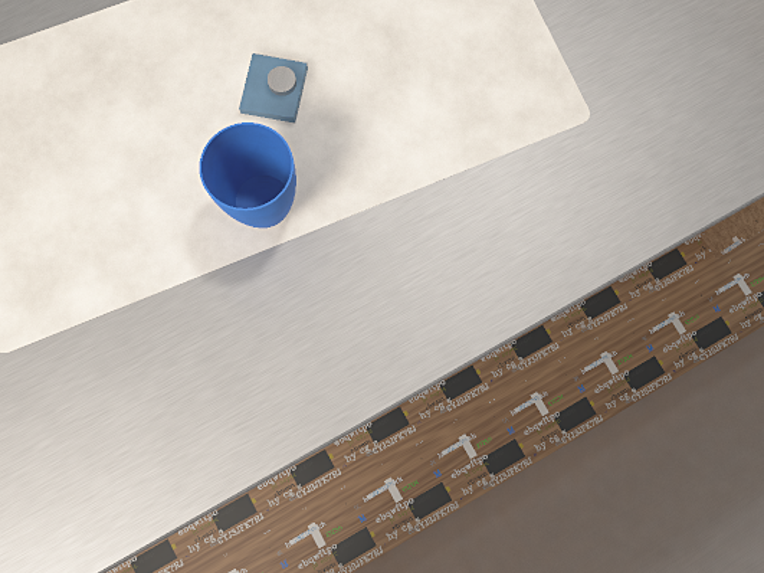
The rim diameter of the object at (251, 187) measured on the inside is 8 cm.
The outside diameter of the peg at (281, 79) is 3 cm.
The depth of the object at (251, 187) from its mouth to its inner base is 9 cm.
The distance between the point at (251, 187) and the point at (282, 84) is 11 cm.
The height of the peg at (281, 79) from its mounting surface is 1 cm.
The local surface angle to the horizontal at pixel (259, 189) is 0 degrees.
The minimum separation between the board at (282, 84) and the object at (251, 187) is 5 cm.
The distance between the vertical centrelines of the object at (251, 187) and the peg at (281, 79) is 12 cm.
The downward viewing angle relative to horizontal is 78 degrees.
